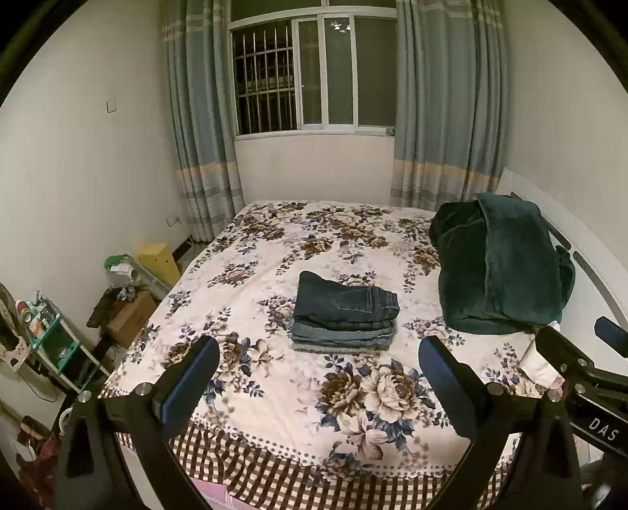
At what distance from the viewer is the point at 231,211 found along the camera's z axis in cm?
213.1

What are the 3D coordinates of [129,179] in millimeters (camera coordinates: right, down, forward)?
(-1542, -649, 1543)

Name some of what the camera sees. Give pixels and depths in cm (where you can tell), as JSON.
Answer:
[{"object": "bed", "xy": [275, 250], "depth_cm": 127.9}, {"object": "yellow box", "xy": [158, 259], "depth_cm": 160.7}, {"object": "cardboard box", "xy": [130, 315], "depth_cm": 124.1}, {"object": "barred window", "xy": [311, 74]}]

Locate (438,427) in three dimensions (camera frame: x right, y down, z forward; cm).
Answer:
(35.9, 49.3, 50.4)

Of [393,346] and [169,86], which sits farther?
[169,86]

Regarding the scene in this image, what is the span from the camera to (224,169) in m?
1.932

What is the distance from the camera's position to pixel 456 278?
852mm

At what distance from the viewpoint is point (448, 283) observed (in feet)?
2.896

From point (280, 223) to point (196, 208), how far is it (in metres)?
1.154

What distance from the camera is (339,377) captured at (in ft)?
2.254

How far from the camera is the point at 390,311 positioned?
0.692 m

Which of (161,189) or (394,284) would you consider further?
(161,189)

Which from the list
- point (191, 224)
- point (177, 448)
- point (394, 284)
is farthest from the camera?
point (191, 224)

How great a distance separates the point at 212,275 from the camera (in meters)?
1.134

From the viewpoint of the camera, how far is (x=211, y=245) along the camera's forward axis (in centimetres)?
138.6

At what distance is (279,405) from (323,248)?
82.8 cm

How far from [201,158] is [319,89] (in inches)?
45.75

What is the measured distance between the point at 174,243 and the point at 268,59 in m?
1.962
